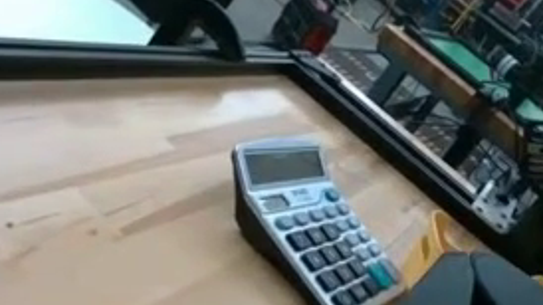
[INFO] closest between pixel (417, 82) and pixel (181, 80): Pixel (181, 80).
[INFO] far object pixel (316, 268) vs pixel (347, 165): Pixel (347, 165).
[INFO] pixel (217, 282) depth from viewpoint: 40.3 cm.
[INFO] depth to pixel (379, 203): 65.2 cm.
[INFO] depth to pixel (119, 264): 37.2 cm.
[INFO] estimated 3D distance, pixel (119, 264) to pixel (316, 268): 13.0 cm.
